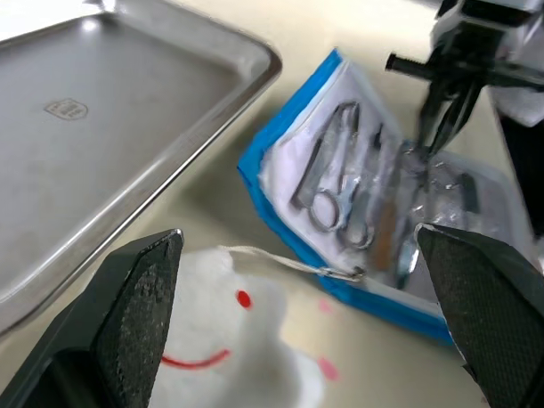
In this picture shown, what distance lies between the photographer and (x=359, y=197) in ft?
0.703

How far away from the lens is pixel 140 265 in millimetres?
72

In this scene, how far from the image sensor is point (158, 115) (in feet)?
0.777

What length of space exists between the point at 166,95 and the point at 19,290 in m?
0.168

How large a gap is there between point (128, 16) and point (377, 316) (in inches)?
13.00

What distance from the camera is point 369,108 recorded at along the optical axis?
258 millimetres

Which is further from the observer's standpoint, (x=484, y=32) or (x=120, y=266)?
(x=484, y=32)

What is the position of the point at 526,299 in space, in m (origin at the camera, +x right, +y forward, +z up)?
(0.045, 0.062, -0.017)

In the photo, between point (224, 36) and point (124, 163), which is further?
point (224, 36)

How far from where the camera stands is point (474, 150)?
30.3 cm

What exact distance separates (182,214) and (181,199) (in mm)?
11

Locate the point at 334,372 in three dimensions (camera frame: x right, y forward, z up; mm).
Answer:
(27, 149, -72)

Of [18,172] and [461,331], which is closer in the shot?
[461,331]

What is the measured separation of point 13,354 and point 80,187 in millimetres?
86

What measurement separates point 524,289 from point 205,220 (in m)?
0.146

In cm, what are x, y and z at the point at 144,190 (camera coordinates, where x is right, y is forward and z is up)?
(-6.6, 18.0, 0.7)

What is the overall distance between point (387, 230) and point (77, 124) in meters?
0.200

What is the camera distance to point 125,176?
7.60 inches

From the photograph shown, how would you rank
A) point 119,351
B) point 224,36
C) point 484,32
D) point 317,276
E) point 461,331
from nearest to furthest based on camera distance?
point 119,351
point 461,331
point 317,276
point 484,32
point 224,36

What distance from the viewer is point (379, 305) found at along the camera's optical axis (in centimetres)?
16.8

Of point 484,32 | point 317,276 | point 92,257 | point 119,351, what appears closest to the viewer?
point 119,351

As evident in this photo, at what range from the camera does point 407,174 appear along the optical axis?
249 millimetres

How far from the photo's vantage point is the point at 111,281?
66mm
